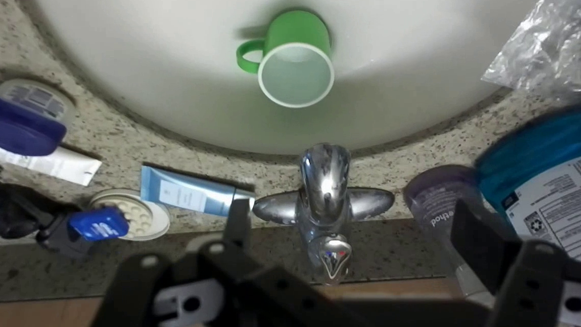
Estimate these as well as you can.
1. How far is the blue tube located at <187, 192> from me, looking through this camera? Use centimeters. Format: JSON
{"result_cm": 38.4}
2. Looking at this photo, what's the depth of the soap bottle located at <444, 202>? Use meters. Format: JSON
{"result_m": 0.372}
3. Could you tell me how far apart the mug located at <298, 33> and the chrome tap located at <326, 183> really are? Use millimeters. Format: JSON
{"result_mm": 159}
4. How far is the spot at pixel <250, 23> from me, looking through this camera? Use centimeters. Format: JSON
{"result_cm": 40.5}
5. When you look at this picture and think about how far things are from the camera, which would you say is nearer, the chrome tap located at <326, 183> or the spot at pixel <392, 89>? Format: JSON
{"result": "chrome tap located at <326, 183>"}
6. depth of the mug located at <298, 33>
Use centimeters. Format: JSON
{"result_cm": 36.6}
